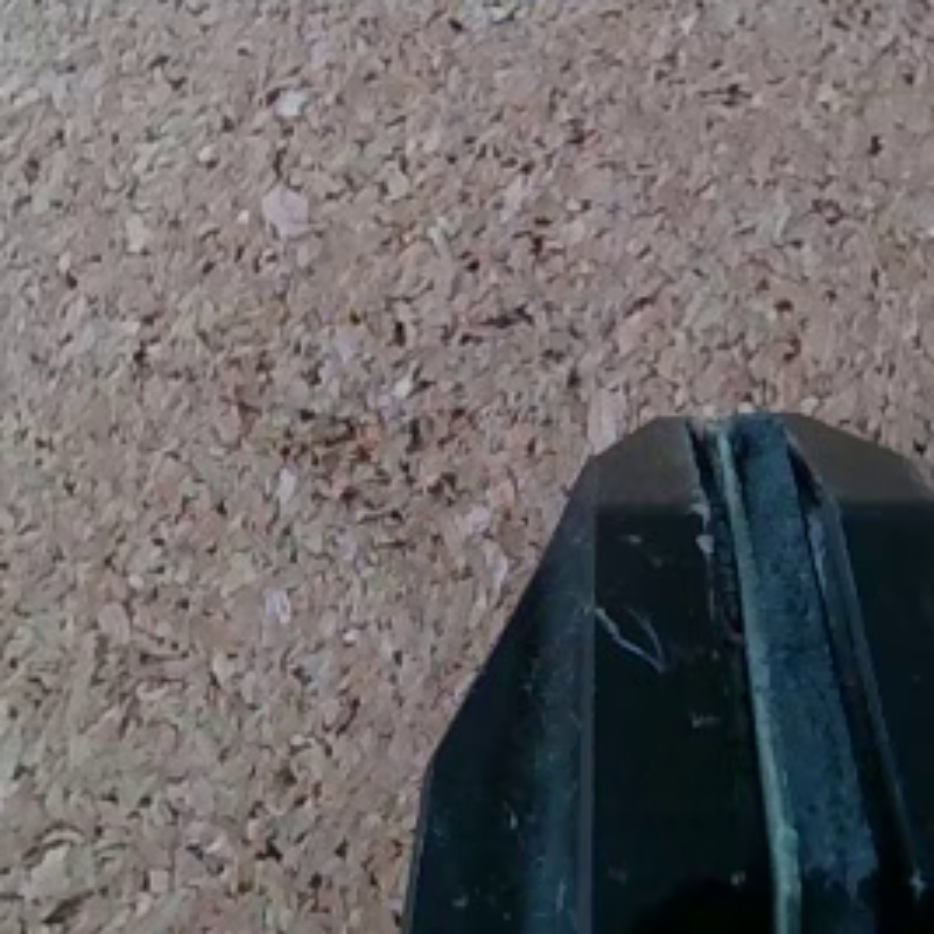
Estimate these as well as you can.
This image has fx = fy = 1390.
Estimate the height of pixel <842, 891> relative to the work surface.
4.0 cm
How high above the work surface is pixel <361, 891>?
0.0 cm
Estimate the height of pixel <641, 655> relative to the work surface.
3.4 cm
